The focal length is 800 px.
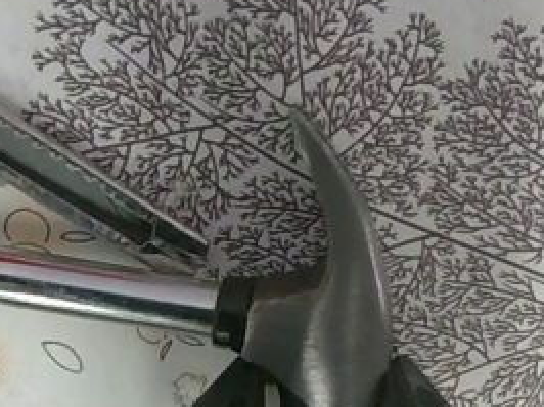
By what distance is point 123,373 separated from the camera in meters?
0.152

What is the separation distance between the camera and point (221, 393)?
0.118 m

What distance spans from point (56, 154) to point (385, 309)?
6.2 cm

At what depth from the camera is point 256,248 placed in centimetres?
14.4

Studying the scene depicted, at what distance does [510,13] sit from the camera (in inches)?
5.19

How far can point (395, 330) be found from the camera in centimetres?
14.6

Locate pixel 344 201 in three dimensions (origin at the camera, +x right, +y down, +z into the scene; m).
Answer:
(0.012, 0.000, 0.132)

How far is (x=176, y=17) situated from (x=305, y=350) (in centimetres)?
5.9

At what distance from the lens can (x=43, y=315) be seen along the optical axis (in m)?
0.150

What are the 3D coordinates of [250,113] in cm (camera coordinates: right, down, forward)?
(-0.3, -1.5, 13.9)

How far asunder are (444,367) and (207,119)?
6.3 centimetres

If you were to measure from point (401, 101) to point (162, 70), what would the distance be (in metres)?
0.041

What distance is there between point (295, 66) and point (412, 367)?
54 mm

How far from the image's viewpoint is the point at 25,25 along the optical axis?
138 millimetres

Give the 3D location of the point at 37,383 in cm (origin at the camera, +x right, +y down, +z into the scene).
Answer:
(-4.5, 3.5, 15.4)

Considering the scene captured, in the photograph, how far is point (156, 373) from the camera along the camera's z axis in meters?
0.151

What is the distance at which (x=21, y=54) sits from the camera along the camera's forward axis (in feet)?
0.456

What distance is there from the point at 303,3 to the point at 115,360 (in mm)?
73
